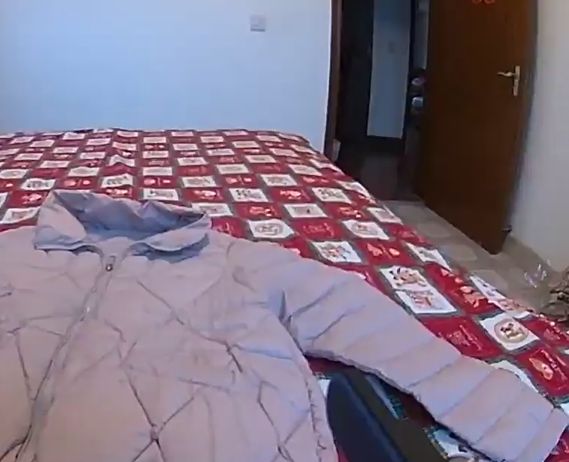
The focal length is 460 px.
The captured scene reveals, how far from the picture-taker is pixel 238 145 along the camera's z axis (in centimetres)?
139.0

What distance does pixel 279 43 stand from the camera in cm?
234.2

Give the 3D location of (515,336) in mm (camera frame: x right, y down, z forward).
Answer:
(320, 132, 550)

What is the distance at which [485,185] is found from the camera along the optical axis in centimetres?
237.4

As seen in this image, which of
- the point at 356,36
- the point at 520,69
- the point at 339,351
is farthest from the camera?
the point at 356,36

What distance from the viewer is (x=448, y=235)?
2.541 m

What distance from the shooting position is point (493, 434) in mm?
360

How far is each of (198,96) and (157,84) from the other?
0.223 meters

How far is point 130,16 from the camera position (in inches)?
80.11

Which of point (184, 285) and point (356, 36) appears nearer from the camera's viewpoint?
point (184, 285)

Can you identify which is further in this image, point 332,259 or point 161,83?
point 161,83

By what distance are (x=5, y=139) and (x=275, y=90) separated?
58.33 inches

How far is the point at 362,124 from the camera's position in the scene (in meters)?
4.233

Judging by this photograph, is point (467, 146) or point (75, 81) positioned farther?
point (467, 146)

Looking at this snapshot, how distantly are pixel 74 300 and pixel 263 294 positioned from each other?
0.218m

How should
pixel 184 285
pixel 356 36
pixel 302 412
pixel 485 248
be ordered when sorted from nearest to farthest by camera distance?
pixel 302 412, pixel 184 285, pixel 485 248, pixel 356 36

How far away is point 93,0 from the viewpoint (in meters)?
1.933

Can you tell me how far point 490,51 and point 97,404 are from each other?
8.205 feet

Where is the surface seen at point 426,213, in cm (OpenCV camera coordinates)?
(93.3, -11.5, 288.1)

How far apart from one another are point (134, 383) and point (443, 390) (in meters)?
0.291

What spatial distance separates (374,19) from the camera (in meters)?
3.947

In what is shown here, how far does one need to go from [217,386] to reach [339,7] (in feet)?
8.044

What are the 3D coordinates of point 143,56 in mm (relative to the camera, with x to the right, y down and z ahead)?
(-671, -897, 2132)
